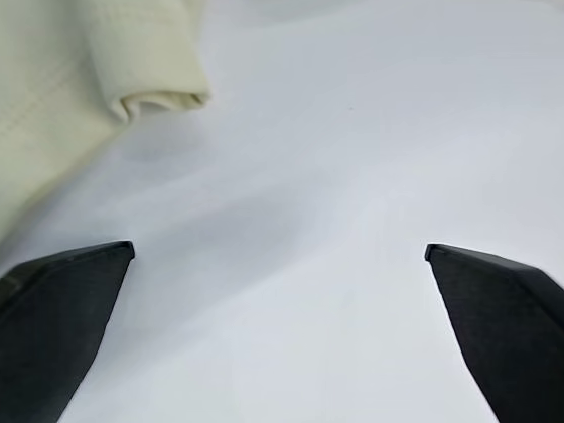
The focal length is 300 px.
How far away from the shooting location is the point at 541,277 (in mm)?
62

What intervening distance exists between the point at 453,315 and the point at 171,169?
9.6cm

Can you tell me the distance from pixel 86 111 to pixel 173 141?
0.024 metres

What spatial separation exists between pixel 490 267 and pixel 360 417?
98mm

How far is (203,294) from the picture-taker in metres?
0.106

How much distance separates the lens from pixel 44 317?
0.062 metres

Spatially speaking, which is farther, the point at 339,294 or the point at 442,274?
the point at 339,294

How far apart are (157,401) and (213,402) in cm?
1.8

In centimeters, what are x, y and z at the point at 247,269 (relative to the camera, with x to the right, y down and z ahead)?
(-1.3, 2.1, 11.2)

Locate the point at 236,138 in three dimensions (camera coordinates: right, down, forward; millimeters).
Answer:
(-16, -25, 108)

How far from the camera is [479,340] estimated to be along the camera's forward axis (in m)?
0.072

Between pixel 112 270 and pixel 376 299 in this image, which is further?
pixel 376 299

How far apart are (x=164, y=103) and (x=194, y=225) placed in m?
0.039

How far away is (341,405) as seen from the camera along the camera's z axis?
0.125m

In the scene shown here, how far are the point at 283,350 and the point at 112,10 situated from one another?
118 millimetres

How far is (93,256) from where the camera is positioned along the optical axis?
7.6cm

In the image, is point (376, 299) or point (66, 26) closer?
point (66, 26)

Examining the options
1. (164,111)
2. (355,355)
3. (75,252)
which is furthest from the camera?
(355,355)

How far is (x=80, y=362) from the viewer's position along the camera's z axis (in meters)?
0.073

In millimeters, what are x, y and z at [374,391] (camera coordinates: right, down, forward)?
(41, 80, 131)

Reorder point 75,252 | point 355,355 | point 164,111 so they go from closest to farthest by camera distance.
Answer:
point 75,252 → point 164,111 → point 355,355

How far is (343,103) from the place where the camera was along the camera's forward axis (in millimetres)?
127

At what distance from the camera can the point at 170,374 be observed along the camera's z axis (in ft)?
0.326
